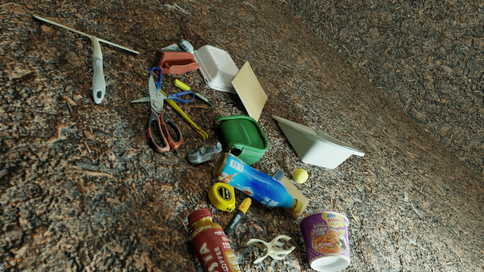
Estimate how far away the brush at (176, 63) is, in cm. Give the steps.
Opposite edges: (153, 63), (199, 64)
Actual span across the line of sight ≈ 12.5 cm
Span in pixels = √((199 - 153)² + (64 - 63)²) = 46 px
Focal length ≈ 350 px
Distance = focal length × actual span / span in pixels = 350 × 12.5 / 46 = 95.1 cm
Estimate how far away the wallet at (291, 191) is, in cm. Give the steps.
Opposite edges: (272, 176), (304, 210)
Actual span across the line of sight ≈ 11.4 cm
Span in pixels = √((304 - 272)² + (210 - 176)²) = 47 px
Distance = focal length × actual span / span in pixels = 350 × 11.4 / 47 = 84.9 cm
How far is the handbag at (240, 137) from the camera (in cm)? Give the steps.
Opposite edges: (225, 116), (251, 165)
Actual span across the line of sight ≈ 13.7 cm
Span in pixels = √((251 - 225)² + (165 - 116)²) = 55 px
Distance = focal length × actual span / span in pixels = 350 × 13.7 / 55 = 87.2 cm
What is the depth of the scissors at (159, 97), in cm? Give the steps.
Opposite edges: (149, 72), (193, 99)
Actual span across the line of sight ≈ 12.3 cm
Span in pixels = √((193 - 149)² + (99 - 72)²) = 52 px
Distance = focal length × actual span / span in pixels = 350 × 12.3 / 52 = 82.8 cm
